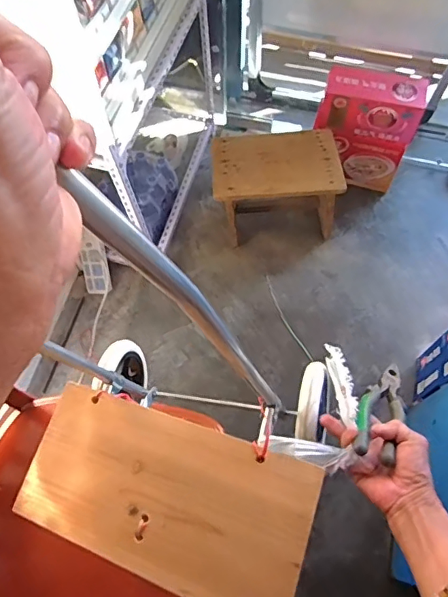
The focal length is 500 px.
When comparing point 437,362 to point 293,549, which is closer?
point 293,549

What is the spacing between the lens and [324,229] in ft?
4.920

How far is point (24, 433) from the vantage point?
3.048 ft

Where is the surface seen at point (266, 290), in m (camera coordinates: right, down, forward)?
(0.126, -0.026, 1.450)

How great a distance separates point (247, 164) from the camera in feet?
4.357

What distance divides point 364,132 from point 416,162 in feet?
0.948

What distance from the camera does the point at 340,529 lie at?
1.209 meters

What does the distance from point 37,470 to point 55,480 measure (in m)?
0.030

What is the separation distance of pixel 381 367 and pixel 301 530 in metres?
0.875

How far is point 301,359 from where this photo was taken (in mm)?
1376

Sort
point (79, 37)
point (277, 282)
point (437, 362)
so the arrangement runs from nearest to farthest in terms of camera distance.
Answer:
1. point (79, 37)
2. point (437, 362)
3. point (277, 282)

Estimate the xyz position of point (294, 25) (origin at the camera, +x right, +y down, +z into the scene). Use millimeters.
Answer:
(204, -793, 1413)

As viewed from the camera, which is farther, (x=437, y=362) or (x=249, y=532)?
(x=437, y=362)

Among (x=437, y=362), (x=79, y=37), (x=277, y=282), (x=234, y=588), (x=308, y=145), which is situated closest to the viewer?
(x=234, y=588)

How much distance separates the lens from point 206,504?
1.905 feet

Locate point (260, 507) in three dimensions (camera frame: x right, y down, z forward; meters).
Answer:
(0.042, 0.233, 0.569)

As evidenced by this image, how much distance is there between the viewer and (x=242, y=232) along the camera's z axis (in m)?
1.532

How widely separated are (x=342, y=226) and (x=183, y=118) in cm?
63.9

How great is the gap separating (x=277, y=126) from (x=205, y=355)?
82.1 centimetres

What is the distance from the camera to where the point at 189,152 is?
1.628 meters

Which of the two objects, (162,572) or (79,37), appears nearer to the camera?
(162,572)

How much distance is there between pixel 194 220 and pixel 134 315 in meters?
0.355

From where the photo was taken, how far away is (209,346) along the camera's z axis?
1.432m
